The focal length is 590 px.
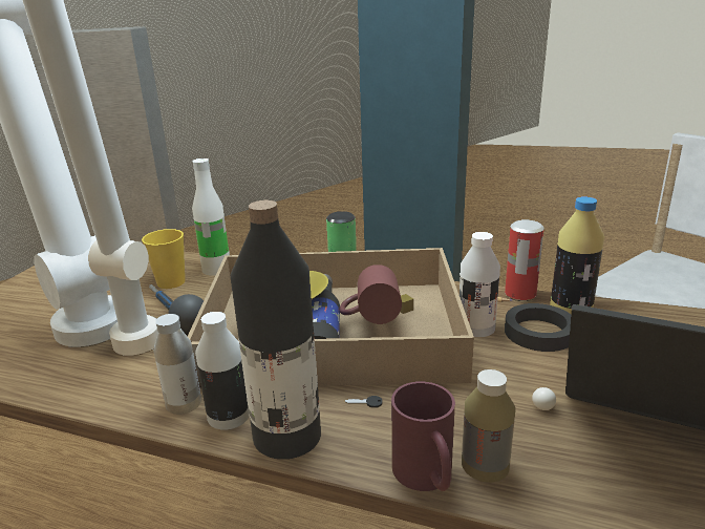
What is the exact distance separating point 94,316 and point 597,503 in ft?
2.551

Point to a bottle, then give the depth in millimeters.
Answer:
[209,219], 1123 millimeters

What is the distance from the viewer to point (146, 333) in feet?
2.999

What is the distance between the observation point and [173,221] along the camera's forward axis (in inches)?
87.86

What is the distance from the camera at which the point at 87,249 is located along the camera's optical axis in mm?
928

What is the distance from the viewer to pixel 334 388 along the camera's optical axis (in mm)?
830

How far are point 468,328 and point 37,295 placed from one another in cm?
83.8

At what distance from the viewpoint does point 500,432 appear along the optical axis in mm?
641

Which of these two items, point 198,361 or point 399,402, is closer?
point 399,402

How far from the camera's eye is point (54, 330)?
943 millimetres

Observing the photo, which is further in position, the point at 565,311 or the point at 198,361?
the point at 565,311

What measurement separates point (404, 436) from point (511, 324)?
0.358 metres

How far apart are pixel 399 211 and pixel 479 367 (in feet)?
5.501

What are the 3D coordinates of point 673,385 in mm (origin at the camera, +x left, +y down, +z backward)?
(-359, 136, -684)

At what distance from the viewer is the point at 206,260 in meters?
1.162

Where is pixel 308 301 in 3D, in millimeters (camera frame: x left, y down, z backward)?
(49, 42, -650)

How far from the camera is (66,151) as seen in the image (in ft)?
7.174

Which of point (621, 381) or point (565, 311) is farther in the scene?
point (565, 311)

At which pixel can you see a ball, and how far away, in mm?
(543, 399), 764 mm
